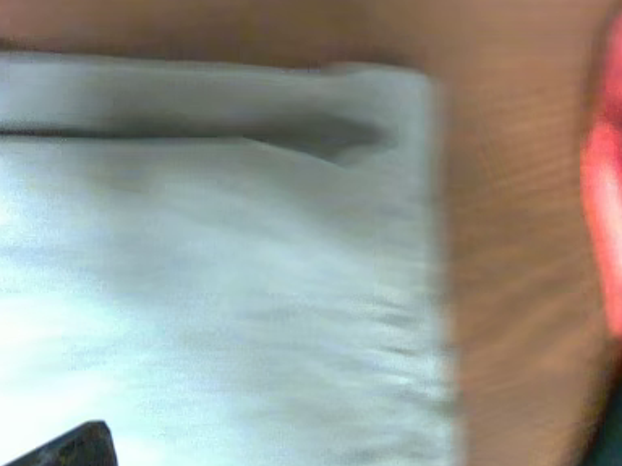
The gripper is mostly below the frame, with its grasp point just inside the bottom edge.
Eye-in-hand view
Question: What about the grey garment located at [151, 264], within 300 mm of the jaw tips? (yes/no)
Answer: Yes

